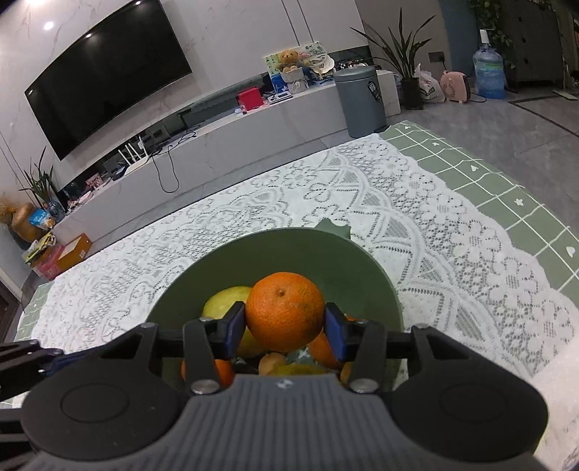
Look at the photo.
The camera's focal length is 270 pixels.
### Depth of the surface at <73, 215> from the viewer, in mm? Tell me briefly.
Measured from the camera, the surface at <73, 215> is 1613mm away.

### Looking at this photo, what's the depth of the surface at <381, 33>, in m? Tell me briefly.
The distance between the lens and the surface at <381, 33> is 1.390m.

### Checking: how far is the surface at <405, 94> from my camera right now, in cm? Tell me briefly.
The surface at <405, 94> has a depth from the camera of 154.6cm.

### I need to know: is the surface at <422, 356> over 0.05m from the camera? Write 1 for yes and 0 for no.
1

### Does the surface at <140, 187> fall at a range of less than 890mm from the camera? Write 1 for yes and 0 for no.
0

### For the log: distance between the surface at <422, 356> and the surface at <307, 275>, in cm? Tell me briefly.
Taking depth into account, the surface at <422, 356> and the surface at <307, 275> are 17.5cm apart.

